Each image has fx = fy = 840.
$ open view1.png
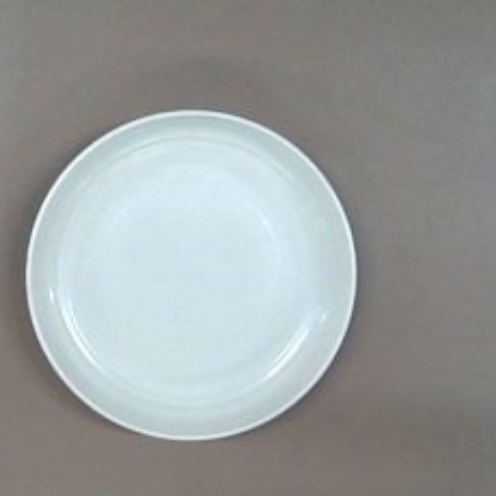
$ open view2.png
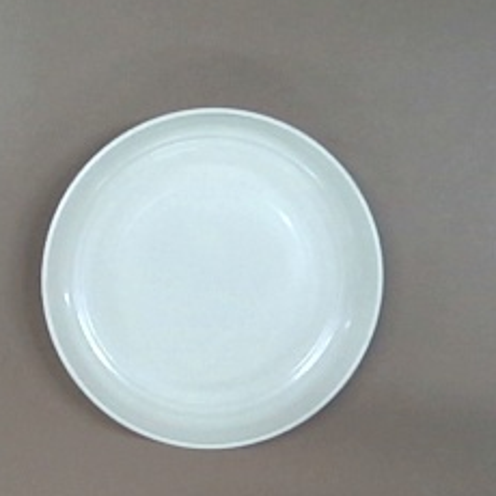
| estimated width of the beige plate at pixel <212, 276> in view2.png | 201 mm |
